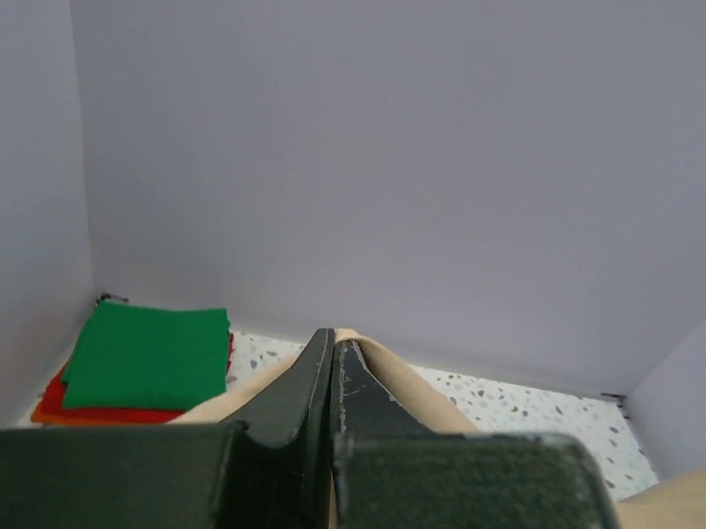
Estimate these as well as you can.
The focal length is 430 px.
Compute the depth of the folded green t-shirt seen at <149, 353> in camera coordinates. In centimeters, please. No need to be exact. Reply in plain English.
=> Along the camera's viewing axis, the folded green t-shirt seen at <149, 353> is 67 cm out.
I need to know: is point <296, 115> over 100 cm from the camera? Return a boolean.
=> false
Estimate how far from the lens point <589, 176> is. In centimeters, please. No need to be exact. Reply in plain English.
=> Point <589, 176> is at a depth of 69 cm.
Which has the larger depth value, point <678, 378> or point <521, 114>? Reply in plain English.
=> For point <678, 378> versus point <521, 114>, the deeper object is point <678, 378>.
distance camera point <581, 74>
In centimeters, please. No need to be exact. Reply in plain English.
=> The distance between the lens and point <581, 74> is 60 cm.
Report the depth value at point <526, 240>. In centimeters, please. No need to be exact. Reply in plain English.
=> Point <526, 240> has a depth from the camera of 76 cm.
